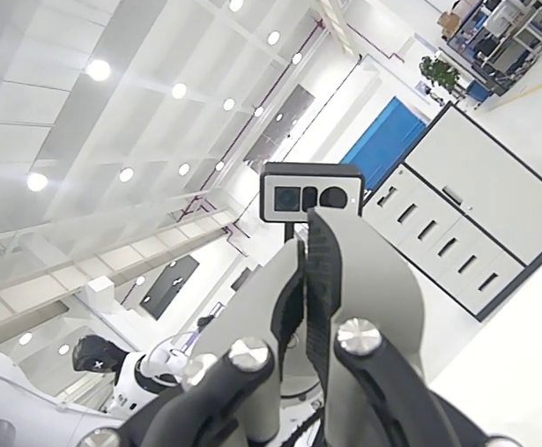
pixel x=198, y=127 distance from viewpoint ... 681.2 cm
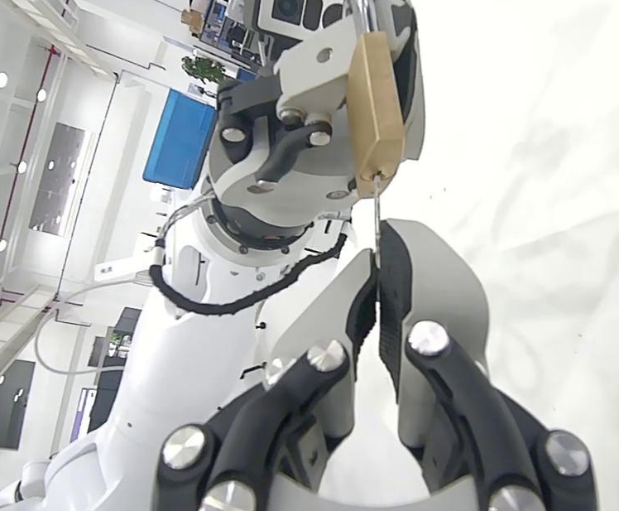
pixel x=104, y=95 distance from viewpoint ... 599.2 cm
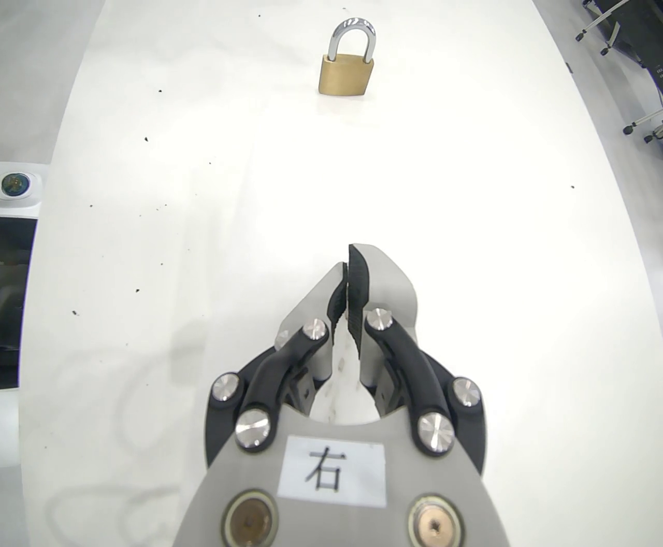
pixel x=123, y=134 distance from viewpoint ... 18.3 cm
